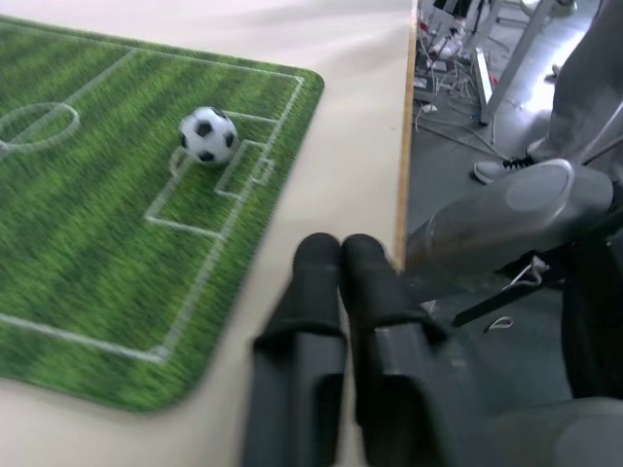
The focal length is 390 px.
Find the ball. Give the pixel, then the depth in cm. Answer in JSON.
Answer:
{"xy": [207, 133], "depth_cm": 15.7}

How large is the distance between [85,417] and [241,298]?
50 mm

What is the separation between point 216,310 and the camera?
0.377 feet

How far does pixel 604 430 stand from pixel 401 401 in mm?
246

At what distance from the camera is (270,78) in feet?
0.723

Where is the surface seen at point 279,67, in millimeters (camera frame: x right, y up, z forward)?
(-19, 102, 231)

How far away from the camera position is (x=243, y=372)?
0.105m

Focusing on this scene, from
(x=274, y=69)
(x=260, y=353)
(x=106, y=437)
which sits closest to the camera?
(x=260, y=353)

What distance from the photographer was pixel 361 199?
155 mm

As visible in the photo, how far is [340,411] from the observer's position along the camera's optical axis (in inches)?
2.66

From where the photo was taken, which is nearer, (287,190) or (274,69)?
(287,190)

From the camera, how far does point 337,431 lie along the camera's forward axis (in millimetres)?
67

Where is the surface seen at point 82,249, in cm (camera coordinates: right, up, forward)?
(-7.7, -0.5, 12.8)

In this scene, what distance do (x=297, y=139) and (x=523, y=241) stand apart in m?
0.263

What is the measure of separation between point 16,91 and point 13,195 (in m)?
0.088

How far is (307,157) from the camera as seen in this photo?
17.3 cm

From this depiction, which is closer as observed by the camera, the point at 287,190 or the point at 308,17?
the point at 287,190

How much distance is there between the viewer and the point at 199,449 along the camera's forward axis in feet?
0.297
